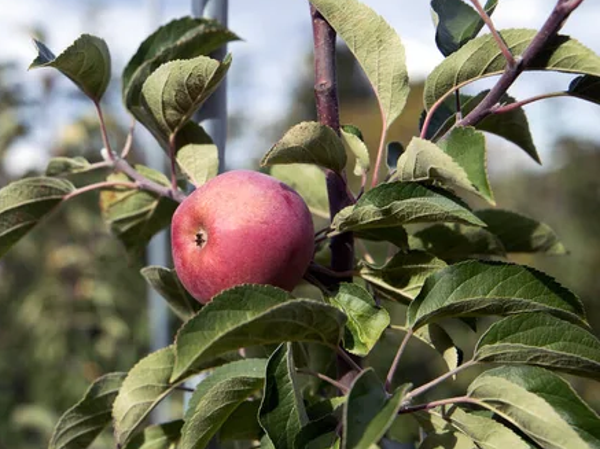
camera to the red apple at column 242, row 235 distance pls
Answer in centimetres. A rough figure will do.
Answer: Around 63 centimetres
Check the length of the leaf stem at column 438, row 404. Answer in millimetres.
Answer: Around 36 millimetres
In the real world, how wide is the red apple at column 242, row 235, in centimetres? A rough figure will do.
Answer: Around 7 centimetres
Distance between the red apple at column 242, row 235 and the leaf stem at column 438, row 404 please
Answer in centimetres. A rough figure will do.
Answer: Around 13 centimetres
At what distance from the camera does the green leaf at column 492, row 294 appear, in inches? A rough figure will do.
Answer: Around 23 inches
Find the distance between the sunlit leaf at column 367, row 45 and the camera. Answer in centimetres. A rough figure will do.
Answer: Around 65 centimetres
